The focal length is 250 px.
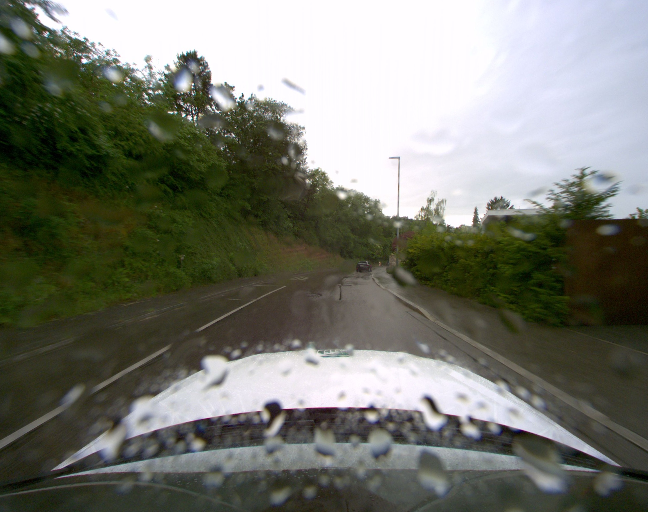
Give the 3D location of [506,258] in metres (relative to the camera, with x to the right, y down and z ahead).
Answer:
(4.63, 0.05, 6.35)

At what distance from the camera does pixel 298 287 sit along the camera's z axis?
1288cm

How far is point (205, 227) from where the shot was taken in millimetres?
14778

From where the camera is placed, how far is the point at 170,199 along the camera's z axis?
12667 millimetres

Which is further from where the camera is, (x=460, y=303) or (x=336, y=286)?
(x=336, y=286)

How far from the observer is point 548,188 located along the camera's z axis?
5.60 m

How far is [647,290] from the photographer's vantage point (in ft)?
14.7

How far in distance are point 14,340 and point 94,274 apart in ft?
10.5

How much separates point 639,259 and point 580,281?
94cm

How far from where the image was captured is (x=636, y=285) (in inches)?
178

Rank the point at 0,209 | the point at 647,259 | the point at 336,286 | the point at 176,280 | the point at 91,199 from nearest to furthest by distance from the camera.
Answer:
the point at 647,259 → the point at 0,209 → the point at 91,199 → the point at 176,280 → the point at 336,286

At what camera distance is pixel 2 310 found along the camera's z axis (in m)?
4.85

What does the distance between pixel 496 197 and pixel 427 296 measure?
65655 millimetres

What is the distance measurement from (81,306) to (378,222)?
227 feet

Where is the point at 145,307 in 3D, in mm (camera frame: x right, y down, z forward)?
(-4962, 1406, 7055)

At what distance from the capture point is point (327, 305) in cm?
765

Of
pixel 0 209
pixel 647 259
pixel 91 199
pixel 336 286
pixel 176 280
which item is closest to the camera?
pixel 647 259

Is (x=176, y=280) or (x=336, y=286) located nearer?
(x=176, y=280)

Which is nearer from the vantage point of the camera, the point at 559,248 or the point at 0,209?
the point at 559,248

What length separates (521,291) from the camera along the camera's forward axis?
19.8ft

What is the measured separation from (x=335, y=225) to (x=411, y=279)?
4398cm

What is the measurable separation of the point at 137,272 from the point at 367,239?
60.8 metres

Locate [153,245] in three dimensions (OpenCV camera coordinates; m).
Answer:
(-6.31, -0.39, 9.38)
